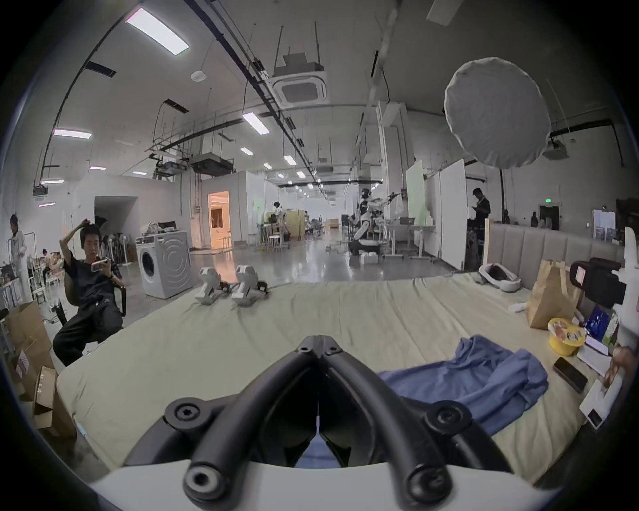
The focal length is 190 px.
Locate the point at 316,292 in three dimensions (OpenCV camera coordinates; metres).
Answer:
(-0.017, 0.185, 0.953)

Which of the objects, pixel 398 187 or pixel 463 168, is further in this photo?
pixel 398 187

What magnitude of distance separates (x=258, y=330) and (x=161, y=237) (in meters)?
2.141

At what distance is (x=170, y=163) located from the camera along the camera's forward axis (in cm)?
483.1

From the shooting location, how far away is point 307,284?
3.582 ft

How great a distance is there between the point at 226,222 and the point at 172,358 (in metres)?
7.501

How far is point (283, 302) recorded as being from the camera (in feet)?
2.750

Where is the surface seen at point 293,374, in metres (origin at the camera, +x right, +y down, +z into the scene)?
(-0.011, 0.051, 0.072)

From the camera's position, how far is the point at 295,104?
294.0 centimetres

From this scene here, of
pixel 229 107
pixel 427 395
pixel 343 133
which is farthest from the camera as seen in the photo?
pixel 343 133

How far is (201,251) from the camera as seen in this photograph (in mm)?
6162

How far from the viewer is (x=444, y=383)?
307 mm

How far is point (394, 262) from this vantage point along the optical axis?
3.498m

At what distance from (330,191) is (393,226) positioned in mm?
3918

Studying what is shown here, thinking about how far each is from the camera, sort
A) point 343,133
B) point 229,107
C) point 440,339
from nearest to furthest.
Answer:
point 440,339
point 229,107
point 343,133

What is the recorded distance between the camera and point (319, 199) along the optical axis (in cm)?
719.7

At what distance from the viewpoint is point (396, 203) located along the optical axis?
212.20 inches

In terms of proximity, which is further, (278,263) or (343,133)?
(343,133)

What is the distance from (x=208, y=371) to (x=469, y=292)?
112.9cm

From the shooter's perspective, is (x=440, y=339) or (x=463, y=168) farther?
(x=463, y=168)

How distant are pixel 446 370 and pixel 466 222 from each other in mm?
2753

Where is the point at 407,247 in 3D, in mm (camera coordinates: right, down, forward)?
(2259, -234, 4489)

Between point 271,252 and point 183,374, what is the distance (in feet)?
16.945
